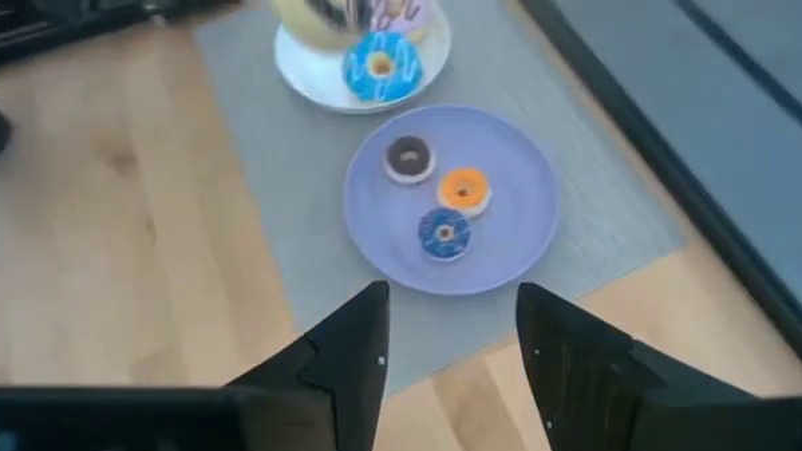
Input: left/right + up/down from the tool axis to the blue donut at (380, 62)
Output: 4.1cm to the left; 7.1cm up
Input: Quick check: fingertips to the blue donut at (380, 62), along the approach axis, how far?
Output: ~39.2cm
